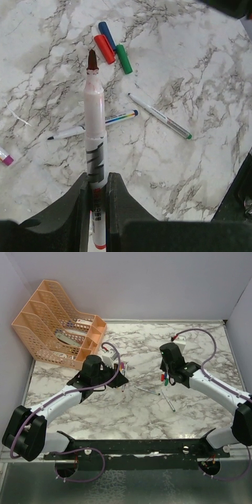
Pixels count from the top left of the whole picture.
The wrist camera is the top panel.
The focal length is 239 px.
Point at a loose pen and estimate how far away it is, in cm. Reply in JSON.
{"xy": [121, 118], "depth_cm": 32.3}
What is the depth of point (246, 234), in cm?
3.3
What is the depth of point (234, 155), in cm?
45.3
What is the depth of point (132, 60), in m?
0.360
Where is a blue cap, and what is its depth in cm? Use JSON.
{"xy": [107, 32], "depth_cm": 33.2}
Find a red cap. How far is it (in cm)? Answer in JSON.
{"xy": [104, 49], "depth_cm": 32.6}
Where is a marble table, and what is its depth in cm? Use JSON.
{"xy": [206, 79], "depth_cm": 44.9}
